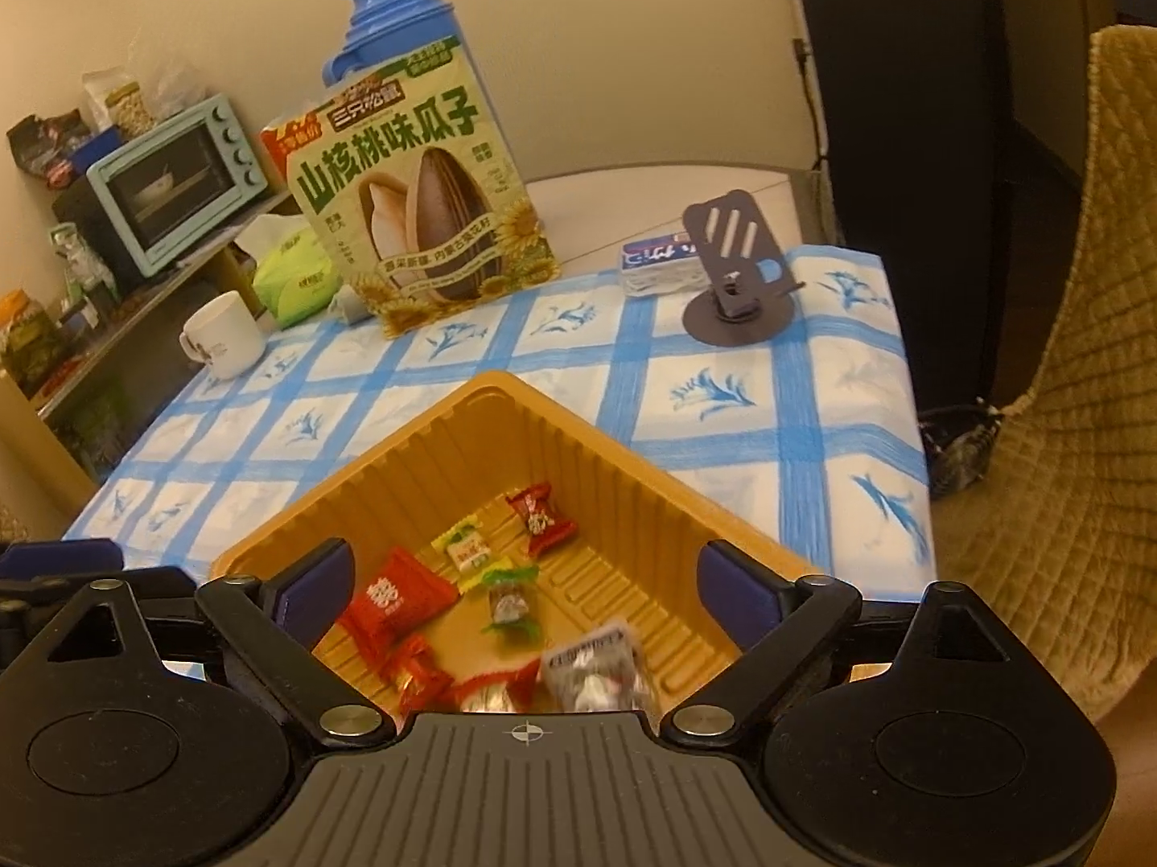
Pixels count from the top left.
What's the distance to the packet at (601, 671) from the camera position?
24.0 cm from the camera.
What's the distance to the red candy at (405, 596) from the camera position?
31.0 cm from the camera.
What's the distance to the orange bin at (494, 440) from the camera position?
36.6 cm from the camera.
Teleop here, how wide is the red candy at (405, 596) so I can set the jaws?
I'd estimate 3.5 cm.
